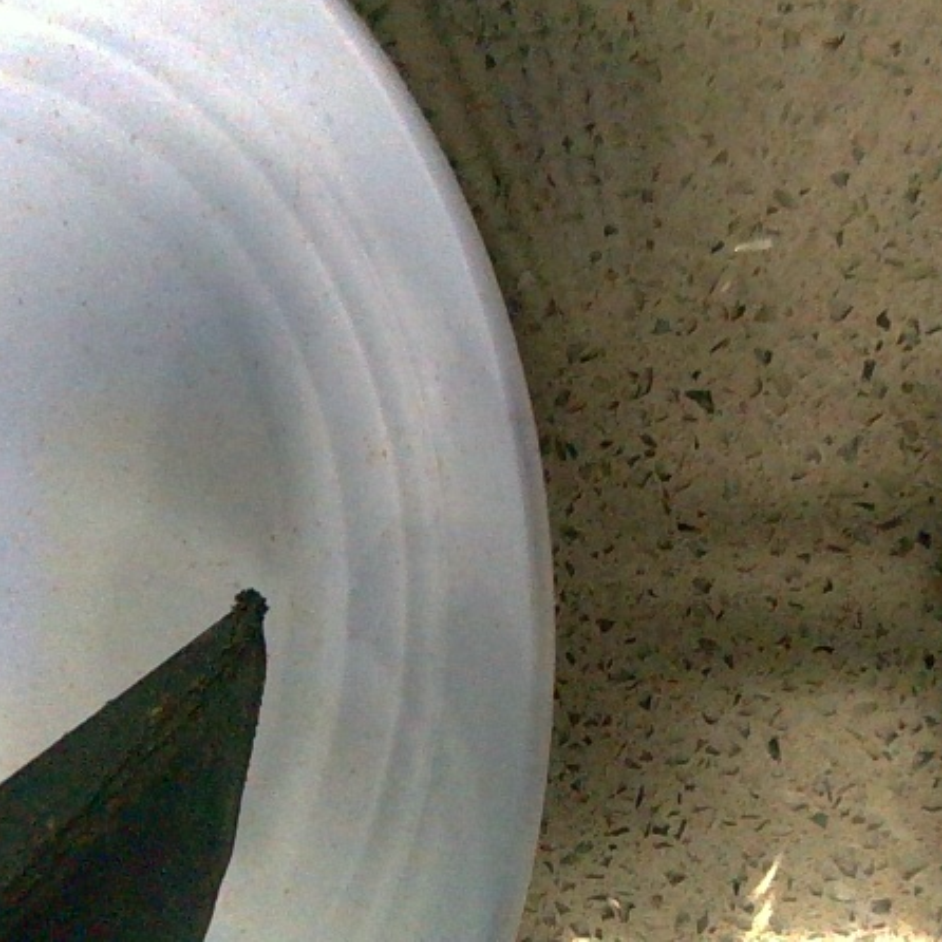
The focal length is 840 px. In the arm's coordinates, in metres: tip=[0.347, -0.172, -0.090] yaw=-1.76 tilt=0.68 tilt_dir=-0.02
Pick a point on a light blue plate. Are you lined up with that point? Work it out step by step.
Light blue plate: at (136, 351)
Going straight down, the gripper lands at: (604, 627)
Offset right in the picture ≈ -0.063 m
Offset up in the picture ≈ 0.036 m
Picture right, in the arm's axes = (cos(yaw), sin(yaw)) = (cos(-1.76), sin(-1.76)) = (-0.188, -0.982)
Picture up, in the arm's axes = (-sin(yaw), cos(yaw)) = (0.982, -0.188)
Move = offset right × picture right + offset up × picture up = -0.063 × (-0.188, -0.982) + 0.036 × (0.982, -0.188) = (0.047, 0.055) m
Target = tip + move = (0.347, -0.172) + (0.047, 0.055) = (0.394, -0.117) m
Length of the move = √(0.047² + 0.055²) = 0.072 m
Lined up (within 0.02 m)? 0.072 ≥ 0.02, so no
